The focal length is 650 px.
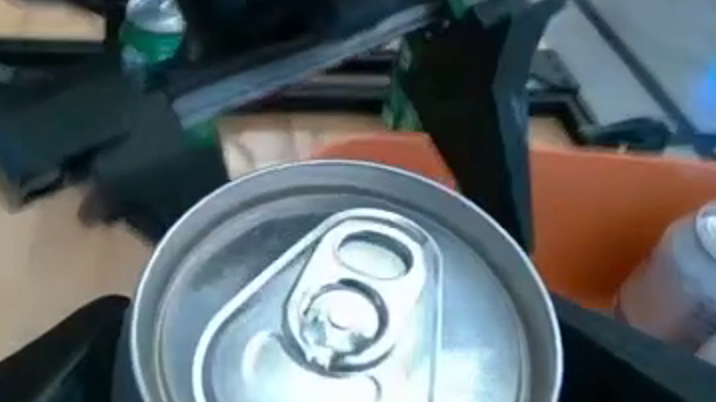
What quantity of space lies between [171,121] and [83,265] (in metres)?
0.299

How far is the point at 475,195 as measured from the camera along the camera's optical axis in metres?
0.213

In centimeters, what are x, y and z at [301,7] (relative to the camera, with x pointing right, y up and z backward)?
(-1.5, 5.0, -16.9)

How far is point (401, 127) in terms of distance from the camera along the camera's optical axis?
1.703ft

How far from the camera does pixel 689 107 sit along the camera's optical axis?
231.4 cm

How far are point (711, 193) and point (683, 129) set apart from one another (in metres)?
2.003

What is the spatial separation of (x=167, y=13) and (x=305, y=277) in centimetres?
36.7

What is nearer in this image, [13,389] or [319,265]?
[13,389]

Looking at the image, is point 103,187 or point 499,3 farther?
point 499,3

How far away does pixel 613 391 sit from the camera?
87mm

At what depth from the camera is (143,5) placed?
412 millimetres

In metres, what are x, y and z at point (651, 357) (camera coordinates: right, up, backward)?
(0.036, -0.020, -0.086)

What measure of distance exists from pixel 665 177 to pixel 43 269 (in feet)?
1.244

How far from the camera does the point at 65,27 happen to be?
57.7 centimetres

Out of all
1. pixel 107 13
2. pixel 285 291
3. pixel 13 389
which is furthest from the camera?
pixel 107 13

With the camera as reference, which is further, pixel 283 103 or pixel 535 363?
pixel 283 103

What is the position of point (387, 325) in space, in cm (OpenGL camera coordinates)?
(0.3, -1.6, -8.5)

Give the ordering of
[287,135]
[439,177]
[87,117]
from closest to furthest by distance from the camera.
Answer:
[87,117], [439,177], [287,135]

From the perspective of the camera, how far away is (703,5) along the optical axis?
2.898 metres

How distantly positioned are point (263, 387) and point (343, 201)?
3.2 cm

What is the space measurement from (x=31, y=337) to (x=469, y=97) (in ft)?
0.990

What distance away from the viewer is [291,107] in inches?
21.70

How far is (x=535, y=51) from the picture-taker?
19.8 cm
